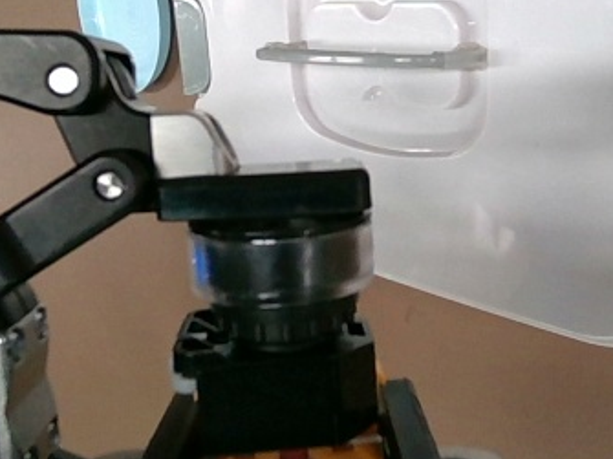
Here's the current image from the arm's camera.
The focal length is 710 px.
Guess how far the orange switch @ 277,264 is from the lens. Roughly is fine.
about 10 cm
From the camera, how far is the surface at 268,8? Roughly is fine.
about 38 cm
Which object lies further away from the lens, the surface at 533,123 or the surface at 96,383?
the surface at 96,383
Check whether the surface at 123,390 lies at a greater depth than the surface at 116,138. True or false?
true
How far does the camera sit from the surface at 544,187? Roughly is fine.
about 29 cm
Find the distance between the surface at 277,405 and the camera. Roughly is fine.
about 12 cm
